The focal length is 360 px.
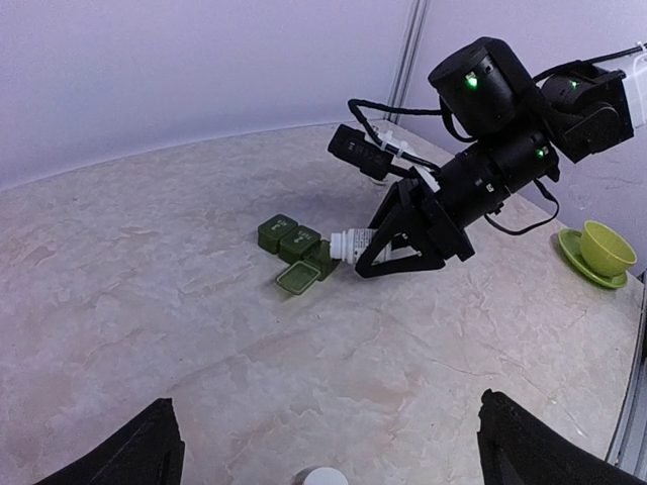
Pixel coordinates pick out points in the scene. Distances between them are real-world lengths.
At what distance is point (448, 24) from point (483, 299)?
2.265 feet

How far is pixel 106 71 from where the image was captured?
1.401 feet

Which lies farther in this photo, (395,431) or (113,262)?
(113,262)

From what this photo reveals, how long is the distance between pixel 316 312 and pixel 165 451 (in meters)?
0.24

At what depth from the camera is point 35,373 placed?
0.20m

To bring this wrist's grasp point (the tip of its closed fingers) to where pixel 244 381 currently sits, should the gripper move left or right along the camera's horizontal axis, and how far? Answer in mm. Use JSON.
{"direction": "left", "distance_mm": 62}

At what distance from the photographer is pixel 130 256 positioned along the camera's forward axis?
33.2 centimetres

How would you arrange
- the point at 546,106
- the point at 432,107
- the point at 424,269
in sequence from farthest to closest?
the point at 432,107, the point at 424,269, the point at 546,106

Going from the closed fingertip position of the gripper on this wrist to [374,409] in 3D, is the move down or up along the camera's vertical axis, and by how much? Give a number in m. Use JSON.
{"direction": "down", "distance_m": 0.076}

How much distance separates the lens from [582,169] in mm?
594

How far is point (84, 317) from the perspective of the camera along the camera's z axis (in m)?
0.26

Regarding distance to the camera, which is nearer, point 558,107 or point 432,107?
point 558,107

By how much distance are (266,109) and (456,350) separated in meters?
0.56

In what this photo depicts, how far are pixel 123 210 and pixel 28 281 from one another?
149 mm

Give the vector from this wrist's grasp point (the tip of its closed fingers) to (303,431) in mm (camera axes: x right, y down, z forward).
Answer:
(-16, 82, 133)

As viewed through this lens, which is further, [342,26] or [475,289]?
[342,26]

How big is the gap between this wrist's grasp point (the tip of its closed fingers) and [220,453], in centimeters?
15.7

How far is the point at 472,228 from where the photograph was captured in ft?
1.62

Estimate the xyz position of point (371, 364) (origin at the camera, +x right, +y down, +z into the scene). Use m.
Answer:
(0.039, 0.101, 0.285)

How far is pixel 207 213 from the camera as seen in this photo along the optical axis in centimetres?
41.1

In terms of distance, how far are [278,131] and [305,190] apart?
22.5cm

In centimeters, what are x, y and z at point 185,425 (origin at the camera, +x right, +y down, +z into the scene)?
(-9.6, 12.7, 21.2)

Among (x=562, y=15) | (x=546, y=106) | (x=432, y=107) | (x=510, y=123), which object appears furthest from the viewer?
(x=432, y=107)

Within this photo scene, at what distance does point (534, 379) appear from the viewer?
0.29 meters

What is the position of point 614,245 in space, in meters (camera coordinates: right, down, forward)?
(0.483, 0.004, 0.460)

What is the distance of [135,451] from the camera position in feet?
0.22
